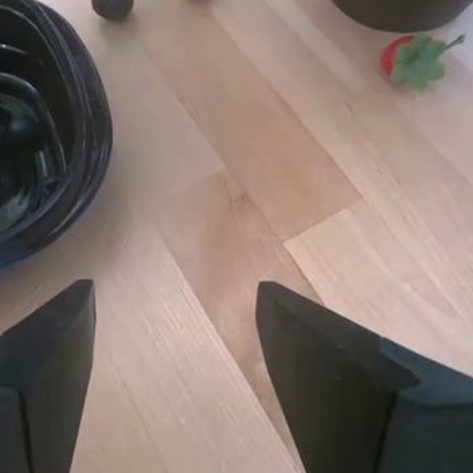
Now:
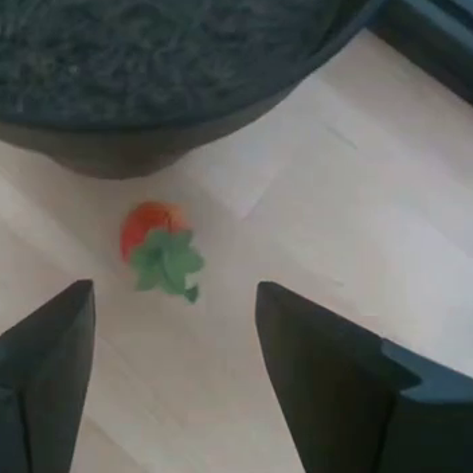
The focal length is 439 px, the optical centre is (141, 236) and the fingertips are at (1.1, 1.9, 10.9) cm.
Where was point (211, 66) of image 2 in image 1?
out of view
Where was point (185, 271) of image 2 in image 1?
[429, 78]
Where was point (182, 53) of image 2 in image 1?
out of view
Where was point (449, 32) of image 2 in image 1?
out of view
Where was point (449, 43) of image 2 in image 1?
out of view
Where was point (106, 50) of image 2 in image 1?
out of view
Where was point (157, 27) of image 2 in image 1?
out of view
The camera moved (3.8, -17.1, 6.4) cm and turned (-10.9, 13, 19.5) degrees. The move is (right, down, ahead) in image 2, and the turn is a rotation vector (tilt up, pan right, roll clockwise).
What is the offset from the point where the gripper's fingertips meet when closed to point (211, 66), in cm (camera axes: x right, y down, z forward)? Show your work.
Same point in image 1: out of view, so can't triangulate
Depth ≈ 9.0 cm
Right of the camera = (x - centre x) × depth / focal length = (211 - 141) × 9.0 / 439 = 1.4 cm
Down from the camera = (y - centre y) × depth / focal length = (66 - 236) × 9.0 / 439 = -3.5 cm
From the fingertips = (right, down, depth) - fingertips = (1.4, -3.5, 9.0) - (1.1, 1.9, 10.9) = (0.3, -5.4, -1.9) cm
Between the fingers? no
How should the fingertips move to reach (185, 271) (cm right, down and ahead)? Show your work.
Same point in image 1: (429, 78)
Lens distortion: small
Without the rotation = (429, 78) rotated by (10.9, -13, -19.5) degrees = (246, -75)
Disparity in y = -75 - 271 = -346 px
Pixels from centre = -75 - 236 = -311 px
Depth = (focal length × move down - pixels from centre × move ahead) / disparity = (439 × (-17.1) - (-311) × 6.4) / (-346) = (-7506.9 - (-1990.4)) / (-346) = -5516.5 / (-346) = 15.9 cm
Right of the camera = (x - centre x) × depth / focal length = (185 - 141) × 15.9 / 439 = 1.6 cm
Down from the camera = (y - centre y) × depth / focal length = (271 - 236) × 15.9 / 439 = 1.3 cm
From the fingertips = (right, down, depth) - fingertips = (1.6, 1.3, 15.9) - (1.1, 1.9, 10.9) = (0.5, -0.6, 5.0) cm
Between the fingers? no
